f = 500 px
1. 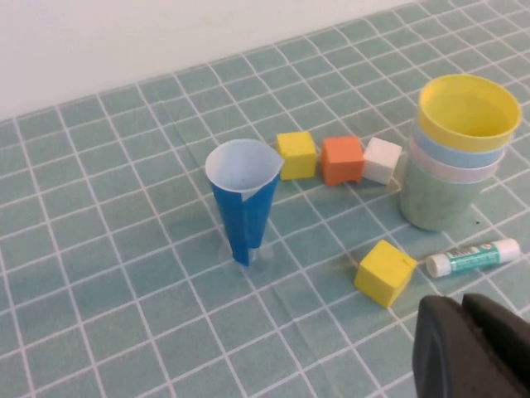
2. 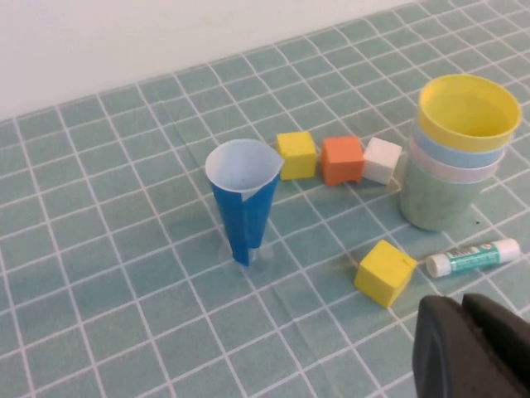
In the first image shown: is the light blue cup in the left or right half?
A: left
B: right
B
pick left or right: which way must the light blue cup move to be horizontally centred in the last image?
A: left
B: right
A
